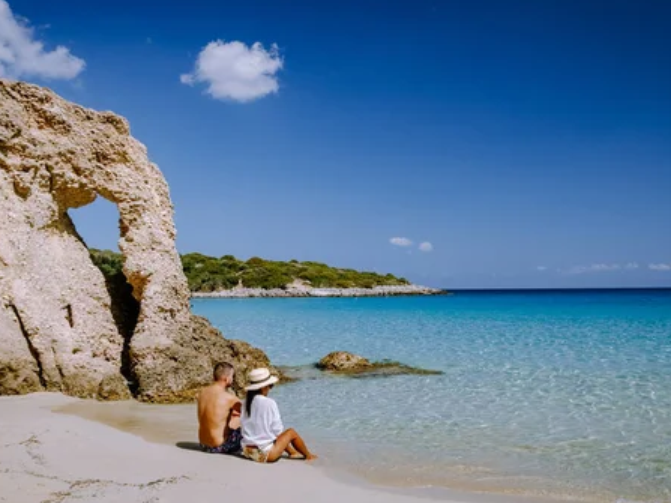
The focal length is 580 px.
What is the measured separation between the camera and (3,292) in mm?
9217

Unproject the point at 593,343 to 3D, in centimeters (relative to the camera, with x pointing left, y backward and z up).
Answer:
(-891, -2017, -316)

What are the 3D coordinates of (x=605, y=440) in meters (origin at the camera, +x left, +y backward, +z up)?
(-3.64, -7.86, -2.55)

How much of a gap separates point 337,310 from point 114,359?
32842 mm

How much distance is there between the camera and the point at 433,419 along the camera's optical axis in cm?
920

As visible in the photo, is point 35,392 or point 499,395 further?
point 499,395

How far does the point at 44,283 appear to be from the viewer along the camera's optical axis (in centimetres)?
991

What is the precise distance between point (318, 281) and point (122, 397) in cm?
6945

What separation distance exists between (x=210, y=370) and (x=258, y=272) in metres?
64.4

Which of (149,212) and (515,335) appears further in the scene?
(515,335)

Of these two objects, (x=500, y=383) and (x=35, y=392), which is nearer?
(x=35, y=392)

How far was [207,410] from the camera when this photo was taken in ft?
22.4

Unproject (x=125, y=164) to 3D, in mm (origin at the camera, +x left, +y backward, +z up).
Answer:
(3956, -10988, 1636)

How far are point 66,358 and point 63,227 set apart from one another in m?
2.52

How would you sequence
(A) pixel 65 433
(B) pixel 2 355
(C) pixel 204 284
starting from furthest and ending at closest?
(C) pixel 204 284 > (B) pixel 2 355 > (A) pixel 65 433

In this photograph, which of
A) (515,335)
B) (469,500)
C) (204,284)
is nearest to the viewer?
(469,500)

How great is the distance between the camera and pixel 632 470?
6599mm

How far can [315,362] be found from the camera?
16.1 meters

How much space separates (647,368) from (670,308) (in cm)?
4063

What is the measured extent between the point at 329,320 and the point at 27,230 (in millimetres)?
22857

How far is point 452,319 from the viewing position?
3463 centimetres

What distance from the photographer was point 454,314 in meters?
39.9

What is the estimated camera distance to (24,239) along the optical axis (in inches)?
388
